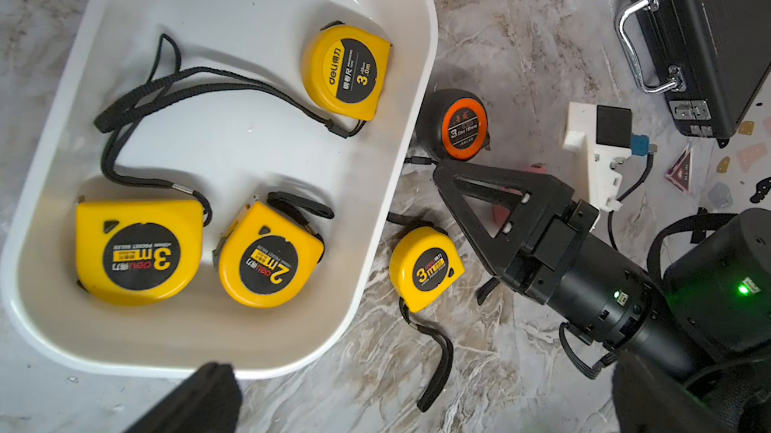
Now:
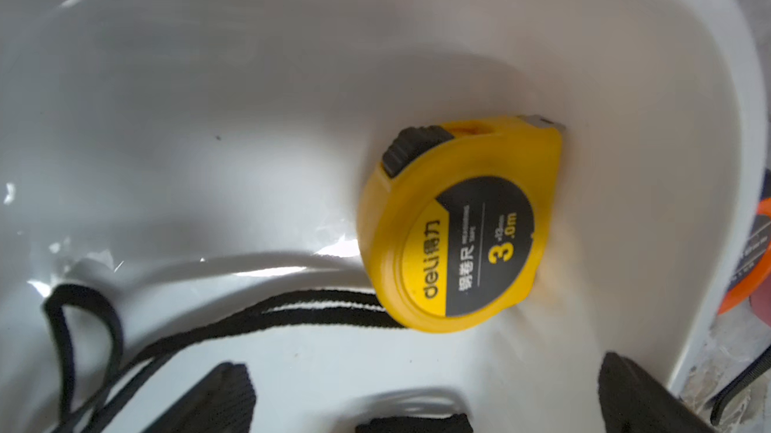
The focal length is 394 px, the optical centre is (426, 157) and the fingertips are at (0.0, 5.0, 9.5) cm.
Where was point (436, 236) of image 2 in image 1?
[338, 56]
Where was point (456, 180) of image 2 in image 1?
[350, 34]
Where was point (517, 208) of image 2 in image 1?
[371, 64]
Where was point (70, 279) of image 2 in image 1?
[167, 33]
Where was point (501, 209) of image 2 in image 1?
[364, 60]
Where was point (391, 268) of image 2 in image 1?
[320, 56]
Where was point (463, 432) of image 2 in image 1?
[327, 215]
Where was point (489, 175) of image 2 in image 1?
[363, 43]
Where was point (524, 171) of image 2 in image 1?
[376, 50]
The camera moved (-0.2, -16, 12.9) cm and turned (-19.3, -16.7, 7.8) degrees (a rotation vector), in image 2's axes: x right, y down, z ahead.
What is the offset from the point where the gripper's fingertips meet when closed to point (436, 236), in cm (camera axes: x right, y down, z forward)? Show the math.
Same point in image 1: (338, 56)
Lens distortion: small
Without the rotation = (338, 56) rotated by (19.3, 16.7, -7.8) degrees = (426, -93)
Parallax in y = -93 - 236 = -329 px
Pixels from centre = -93 - 157 = -250 px
Depth = (focal length · move down - pixels from centre · move ahead) / parallax = (394 · (-16) - (-250) · 12.9) / (-329) = (-6304 - (-3225)) / (-329) = -3079 / (-329) = 9.4 cm
Right of the camera ≈ 0.2 cm
Down from the camera ≈ 1.7 cm
From the fingertips = (right, down, depth) - fingertips = (0.2, 1.7, 9.4) - (0.0, 5.0, 9.5) = (0.2, -3.3, -0.1) cm
Is that point where the fingertips would close? no
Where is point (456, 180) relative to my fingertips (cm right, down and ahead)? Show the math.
Same point in image 1: (350, 34)
Lens distortion: small, but non-square pixels can throw off triangulation
Depth ≈ 9.3 cm
Right of the camera = (x - centre x) · depth / focal length = (456 - 426) · 9.3 / 394 = 0.7 cm
Down from the camera = (y - centre y) · depth / focal length = (180 - 157) · 9.3 / 394 = 0.5 cm
From the fingertips = (right, down, depth) - fingertips = (0.7, 0.5, 9.3) - (0.0, 5.0, 9.5) = (0.7, -4.5, -0.2) cm
Is that point where the fingertips would close? no
